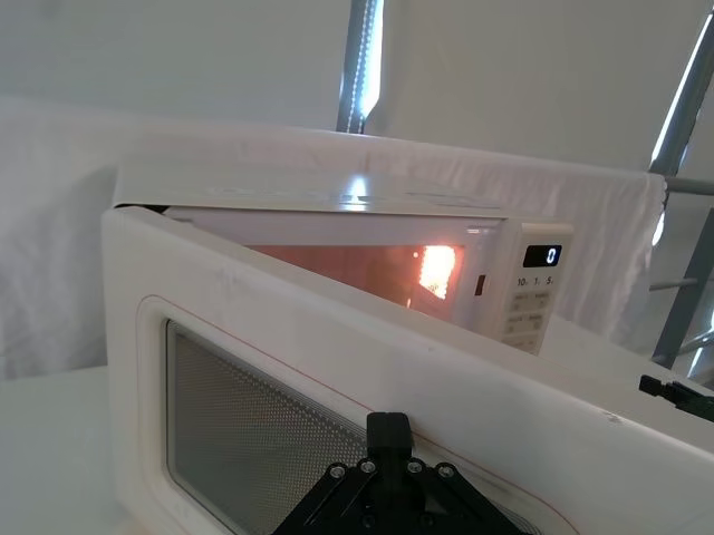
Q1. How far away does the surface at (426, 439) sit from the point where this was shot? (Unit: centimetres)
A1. 16.9

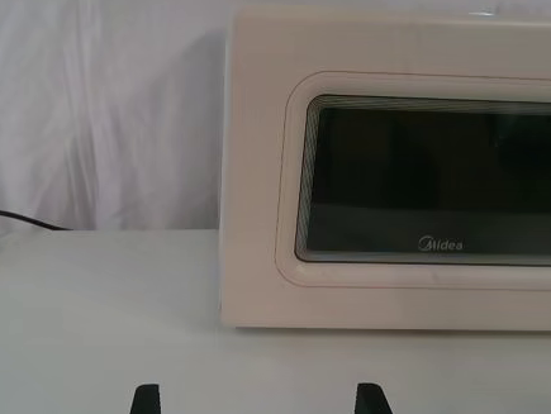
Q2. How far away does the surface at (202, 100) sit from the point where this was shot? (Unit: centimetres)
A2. 64.5

